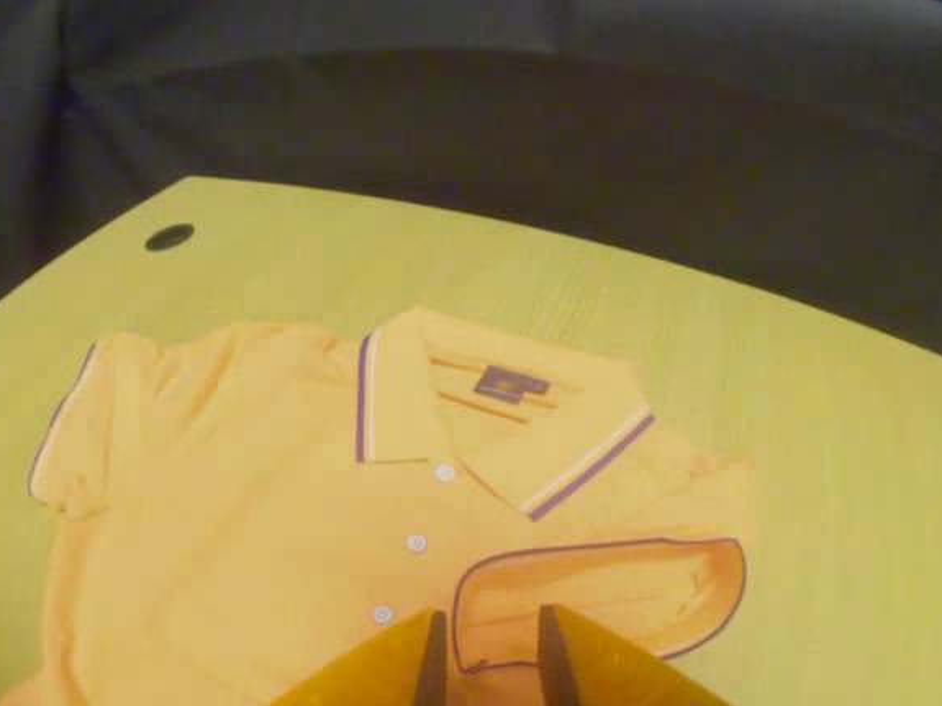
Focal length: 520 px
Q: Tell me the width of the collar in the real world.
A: ~15.3 centimeters
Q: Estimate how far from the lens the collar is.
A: ~26.4 centimeters
